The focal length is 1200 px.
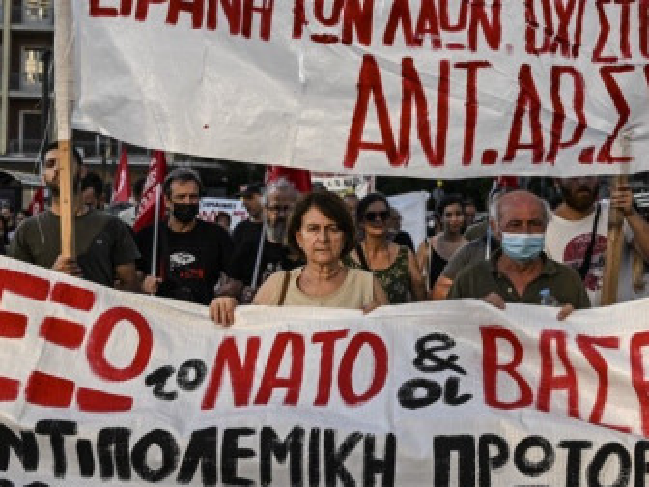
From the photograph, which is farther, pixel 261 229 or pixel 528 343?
pixel 261 229

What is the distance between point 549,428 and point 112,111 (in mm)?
1832

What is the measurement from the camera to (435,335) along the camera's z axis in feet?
13.0

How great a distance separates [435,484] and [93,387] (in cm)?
113

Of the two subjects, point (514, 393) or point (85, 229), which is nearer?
point (514, 393)

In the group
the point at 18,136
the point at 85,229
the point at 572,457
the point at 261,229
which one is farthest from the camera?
the point at 18,136

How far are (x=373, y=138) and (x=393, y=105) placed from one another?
136 millimetres

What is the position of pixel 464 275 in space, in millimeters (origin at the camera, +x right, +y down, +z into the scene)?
(509, 116, 4370)

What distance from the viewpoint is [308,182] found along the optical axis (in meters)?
8.21

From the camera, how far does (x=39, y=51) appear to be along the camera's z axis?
56.3m

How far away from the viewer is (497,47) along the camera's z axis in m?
4.26

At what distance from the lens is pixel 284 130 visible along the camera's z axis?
4232mm

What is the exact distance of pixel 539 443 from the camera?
3.70 m

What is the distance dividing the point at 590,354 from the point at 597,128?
84 centimetres

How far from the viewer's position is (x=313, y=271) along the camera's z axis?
4.23 meters

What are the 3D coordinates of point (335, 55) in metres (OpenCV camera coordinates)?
(0.04, -0.67, 4.26)

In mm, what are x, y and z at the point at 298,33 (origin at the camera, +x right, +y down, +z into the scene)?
(-92, -740, 4263)

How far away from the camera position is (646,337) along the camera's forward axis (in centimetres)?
388

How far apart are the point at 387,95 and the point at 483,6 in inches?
18.3

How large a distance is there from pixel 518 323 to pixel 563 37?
41.6 inches

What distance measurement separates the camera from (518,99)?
4.23 m

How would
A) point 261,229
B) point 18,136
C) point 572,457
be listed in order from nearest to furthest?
point 572,457 → point 261,229 → point 18,136

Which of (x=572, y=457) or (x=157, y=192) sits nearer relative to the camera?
(x=572, y=457)
